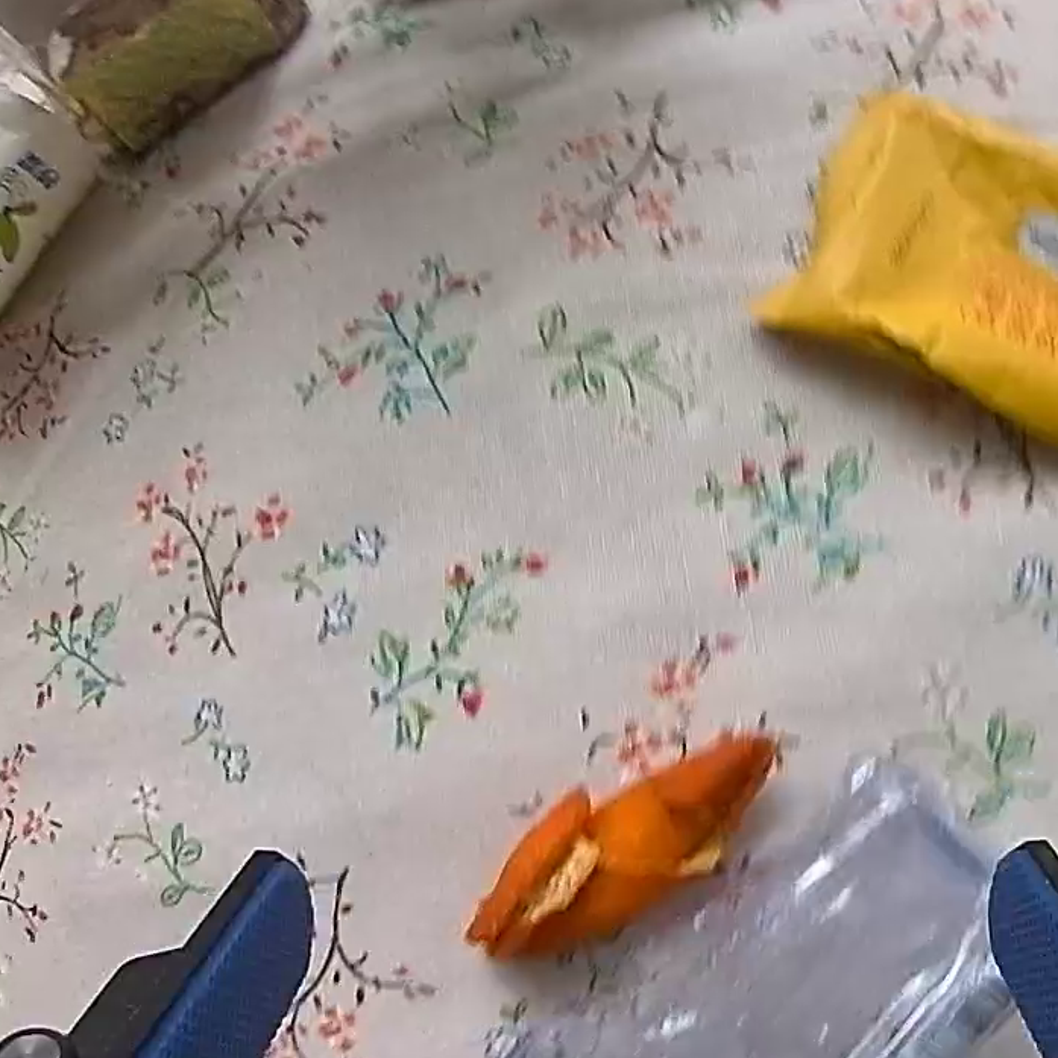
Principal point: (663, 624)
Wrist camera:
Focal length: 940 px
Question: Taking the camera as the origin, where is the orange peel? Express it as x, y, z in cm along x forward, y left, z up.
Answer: (18.2, 0.7, -4.6)

